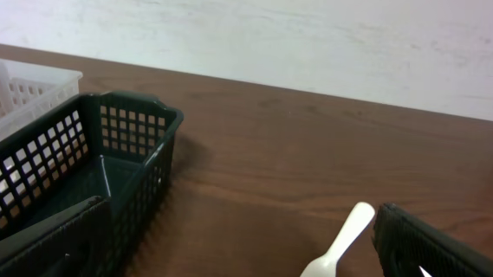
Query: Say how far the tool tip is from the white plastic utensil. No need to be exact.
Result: Approximately 28 centimeters.
